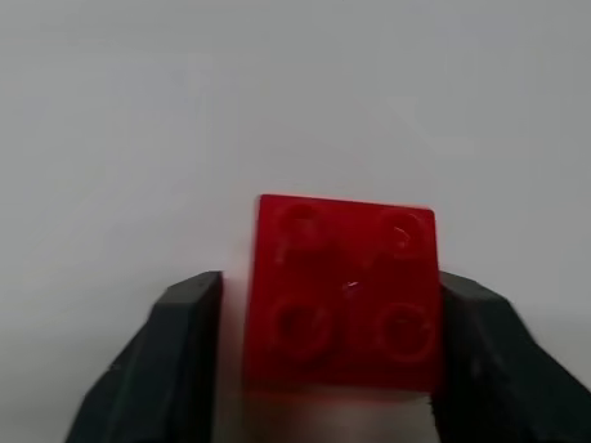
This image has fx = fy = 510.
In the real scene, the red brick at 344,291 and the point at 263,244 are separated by 15 millimetres, point to point.
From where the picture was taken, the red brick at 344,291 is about 80 millimetres away.
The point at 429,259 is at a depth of 84 millimetres.
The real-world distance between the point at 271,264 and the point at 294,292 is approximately 6 millimetres.
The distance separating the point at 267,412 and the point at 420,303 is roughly 34 millimetres.
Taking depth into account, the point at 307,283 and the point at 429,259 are 21 millimetres apart.
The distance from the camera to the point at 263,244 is 84 millimetres.
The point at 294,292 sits 79 millimetres from the camera.
